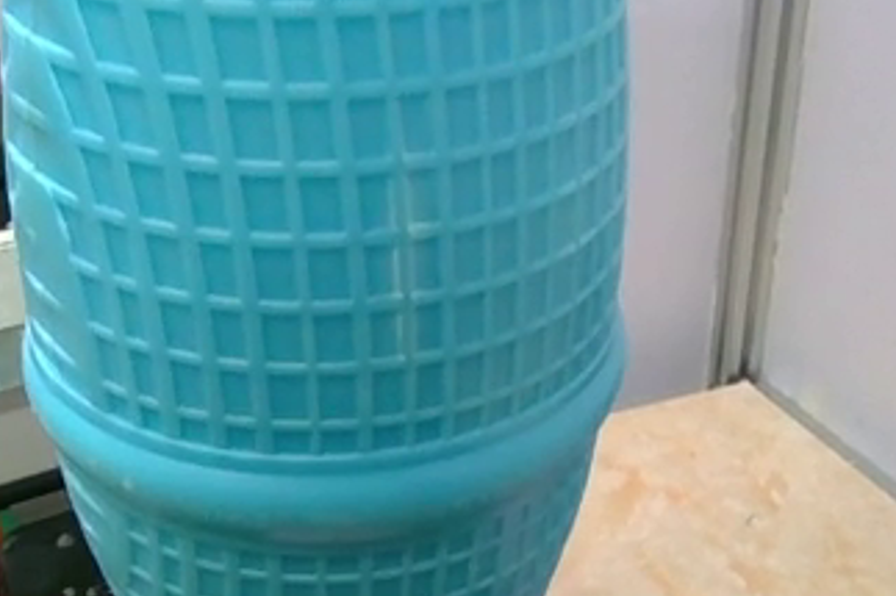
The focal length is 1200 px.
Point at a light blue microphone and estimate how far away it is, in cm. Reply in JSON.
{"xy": [314, 212], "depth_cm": 6.8}
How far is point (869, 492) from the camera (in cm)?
80.8
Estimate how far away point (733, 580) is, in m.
0.74
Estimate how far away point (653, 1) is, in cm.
81.0
